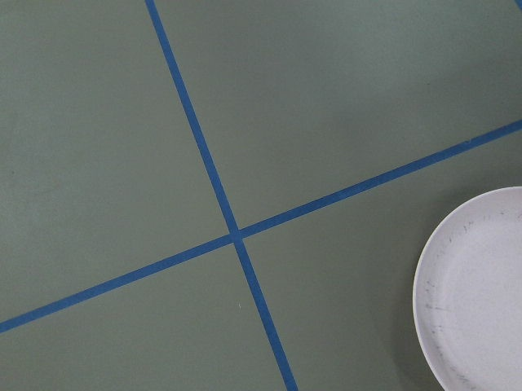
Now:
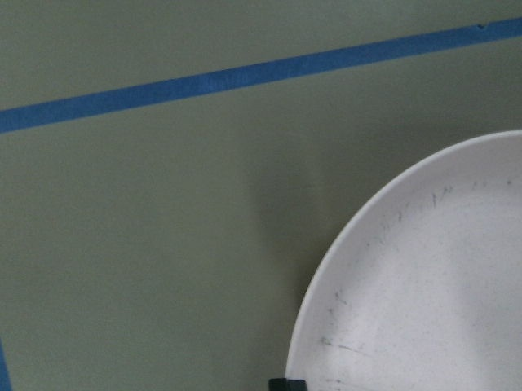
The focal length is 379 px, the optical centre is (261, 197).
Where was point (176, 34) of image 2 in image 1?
[324, 176]
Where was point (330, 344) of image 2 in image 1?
[431, 307]
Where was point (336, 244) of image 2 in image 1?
[421, 256]
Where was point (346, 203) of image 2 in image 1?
[421, 237]
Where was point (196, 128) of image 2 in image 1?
[342, 215]
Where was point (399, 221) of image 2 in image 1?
[449, 241]
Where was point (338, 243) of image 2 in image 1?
[422, 255]
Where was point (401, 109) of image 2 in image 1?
[437, 188]
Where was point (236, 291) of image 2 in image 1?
[377, 288]
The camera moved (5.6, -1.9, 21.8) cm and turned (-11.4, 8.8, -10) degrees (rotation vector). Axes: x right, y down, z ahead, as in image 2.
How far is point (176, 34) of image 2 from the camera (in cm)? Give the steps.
Same point in image 1: (324, 176)
Lens distortion: small
With the camera's turn undone = (324, 176) rotated by (11.4, -8.8, 10) degrees = (276, 106)
Shift in x = 276 - 176 = 100 px
Pixels from centre = 276 - 261 = 15 px
Depth = (focal length · move right - pixels from centre · move ahead) / shift = (379 · 5.6 - 15 · 21.8) / 100 = (2122.4 - 327) / 100 = 1795.4 / 100 = 18.0 cm
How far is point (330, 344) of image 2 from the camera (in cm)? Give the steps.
Same point in image 1: (431, 307)
Lens distortion: small
With the camera's turn undone = (431, 307) rotated by (11.4, -8.8, 10) degrees = (347, 246)
Shift in y = 246 - 344 = -98 px
Pixels from centre = 246 - 197 = 49 px
Depth = (focal length · move down - pixels from centre · move ahead) / shift = (379 · (-1.9) - 49 · 21.8) / (-98) = (-720.1 - 1068.2) / (-98) = -1788.3 / (-98) = 18.2 cm
